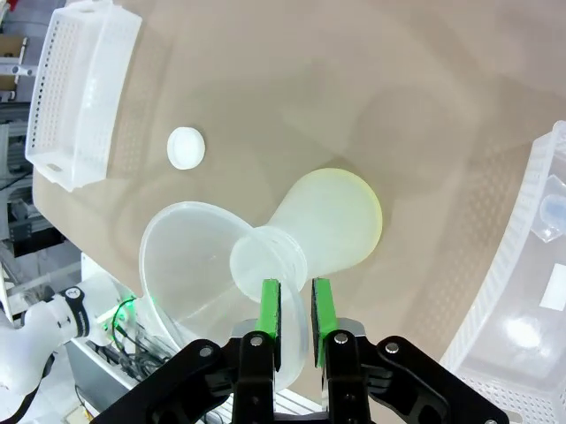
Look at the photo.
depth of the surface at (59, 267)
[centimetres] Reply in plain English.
The range from the camera to the surface at (59, 267) is 217.1 centimetres.

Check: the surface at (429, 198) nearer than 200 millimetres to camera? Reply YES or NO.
NO

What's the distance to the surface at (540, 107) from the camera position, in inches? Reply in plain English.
The z-distance from the camera to the surface at (540, 107) is 9.1 inches.

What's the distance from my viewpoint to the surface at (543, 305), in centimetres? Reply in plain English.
The surface at (543, 305) has a depth from the camera of 25.6 centimetres.

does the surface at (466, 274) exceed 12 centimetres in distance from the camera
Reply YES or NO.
YES

